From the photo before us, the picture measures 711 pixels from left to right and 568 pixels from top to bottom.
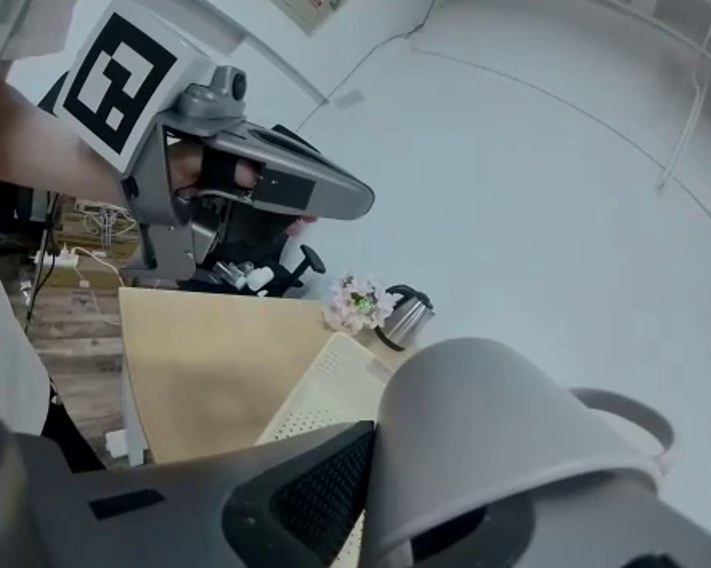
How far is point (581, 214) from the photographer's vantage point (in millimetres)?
697

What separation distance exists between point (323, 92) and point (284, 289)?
1250 mm

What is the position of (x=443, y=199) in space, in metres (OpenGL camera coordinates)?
(0.389, 0.383, -1.023)

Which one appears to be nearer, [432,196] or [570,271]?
[570,271]

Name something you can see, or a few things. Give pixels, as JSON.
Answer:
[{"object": "basket", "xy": [320, 392]}, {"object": "cup", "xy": [504, 432]}]

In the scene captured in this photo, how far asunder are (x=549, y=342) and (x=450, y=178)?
81.1 centimetres

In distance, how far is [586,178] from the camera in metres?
0.69

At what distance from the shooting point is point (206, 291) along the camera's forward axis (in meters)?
0.92

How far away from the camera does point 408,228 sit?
1106 mm

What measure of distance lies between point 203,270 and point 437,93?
4.747 ft

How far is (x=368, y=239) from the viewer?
1.22m

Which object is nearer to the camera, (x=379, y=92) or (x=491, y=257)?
(x=491, y=257)

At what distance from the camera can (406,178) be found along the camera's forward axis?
1.13 meters

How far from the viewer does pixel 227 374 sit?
0.38 m

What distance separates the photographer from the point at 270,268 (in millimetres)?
1262

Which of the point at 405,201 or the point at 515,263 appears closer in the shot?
the point at 515,263

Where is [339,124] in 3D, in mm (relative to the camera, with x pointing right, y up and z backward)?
(-117, 1033, -1440)

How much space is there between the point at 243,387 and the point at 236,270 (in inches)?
32.67
